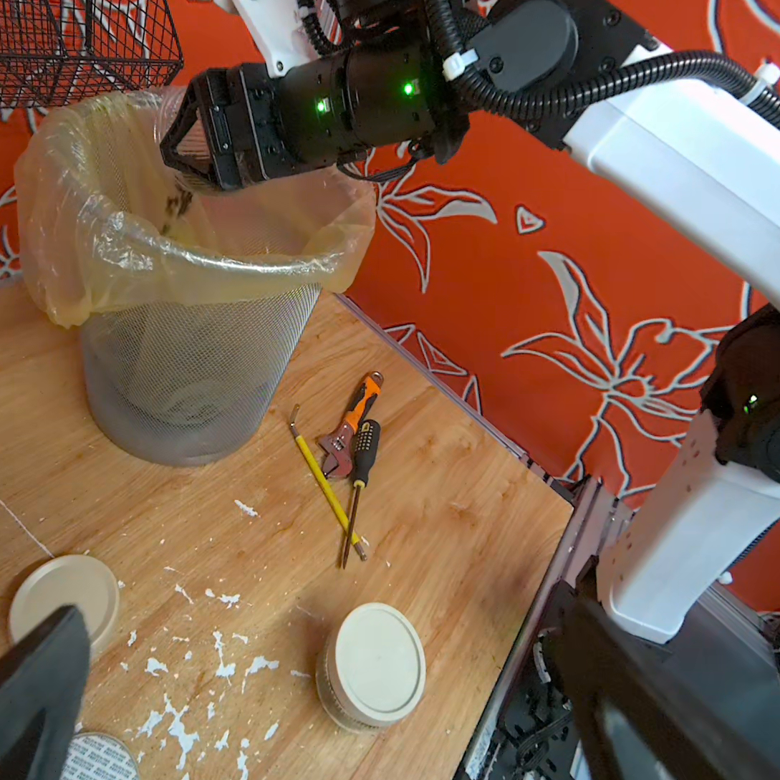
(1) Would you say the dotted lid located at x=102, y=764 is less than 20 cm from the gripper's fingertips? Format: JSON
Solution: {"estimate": false}
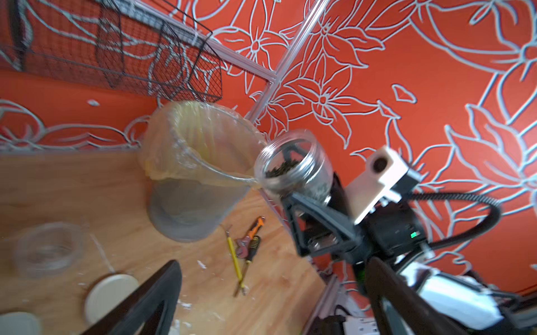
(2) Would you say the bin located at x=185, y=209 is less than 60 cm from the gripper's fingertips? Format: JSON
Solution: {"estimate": true}
